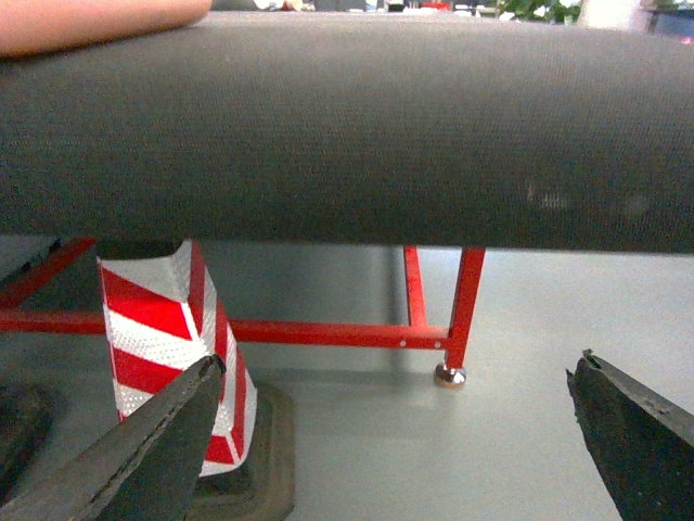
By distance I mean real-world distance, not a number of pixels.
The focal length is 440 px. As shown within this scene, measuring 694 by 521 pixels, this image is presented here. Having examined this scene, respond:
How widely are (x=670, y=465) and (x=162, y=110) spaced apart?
19.4 centimetres

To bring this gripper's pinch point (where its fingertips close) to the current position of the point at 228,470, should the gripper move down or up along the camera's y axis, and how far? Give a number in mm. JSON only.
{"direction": "down", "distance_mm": 331}

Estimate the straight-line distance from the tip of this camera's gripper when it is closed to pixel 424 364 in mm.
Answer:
1117

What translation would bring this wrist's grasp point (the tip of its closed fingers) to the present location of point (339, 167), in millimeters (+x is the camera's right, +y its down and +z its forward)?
(-15, -64, 75)

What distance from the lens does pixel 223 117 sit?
176 mm

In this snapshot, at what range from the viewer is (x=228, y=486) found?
2.567 ft

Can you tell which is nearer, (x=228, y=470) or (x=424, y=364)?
(x=228, y=470)

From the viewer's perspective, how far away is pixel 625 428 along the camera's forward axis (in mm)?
82

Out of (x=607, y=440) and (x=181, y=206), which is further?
(x=181, y=206)

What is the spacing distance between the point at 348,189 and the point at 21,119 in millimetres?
151

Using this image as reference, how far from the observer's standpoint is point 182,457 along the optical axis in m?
0.085

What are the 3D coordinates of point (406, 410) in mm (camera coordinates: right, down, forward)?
(122, 334, 1034)

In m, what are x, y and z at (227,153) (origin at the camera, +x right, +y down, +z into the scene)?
(-0.053, -0.049, 0.180)

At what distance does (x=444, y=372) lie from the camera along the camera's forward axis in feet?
3.657

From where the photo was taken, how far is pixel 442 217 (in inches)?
7.31

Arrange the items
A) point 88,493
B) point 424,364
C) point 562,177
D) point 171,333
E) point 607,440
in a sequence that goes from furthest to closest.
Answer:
point 424,364 > point 171,333 > point 562,177 > point 607,440 > point 88,493

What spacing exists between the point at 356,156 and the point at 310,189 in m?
0.023

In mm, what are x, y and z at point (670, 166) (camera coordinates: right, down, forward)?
(125, -41, 171)

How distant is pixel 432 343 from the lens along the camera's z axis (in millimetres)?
1051

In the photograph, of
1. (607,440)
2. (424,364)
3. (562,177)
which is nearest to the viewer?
(607,440)

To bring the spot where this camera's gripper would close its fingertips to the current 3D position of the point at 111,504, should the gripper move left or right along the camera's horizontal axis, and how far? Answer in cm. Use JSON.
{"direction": "left", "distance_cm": 4.6}

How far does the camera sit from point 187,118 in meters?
0.176

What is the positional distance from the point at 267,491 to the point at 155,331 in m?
0.393

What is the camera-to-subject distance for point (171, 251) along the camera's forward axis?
60.1 cm

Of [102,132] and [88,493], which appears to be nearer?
[88,493]

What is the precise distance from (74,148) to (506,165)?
182 millimetres

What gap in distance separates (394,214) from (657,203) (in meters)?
0.106
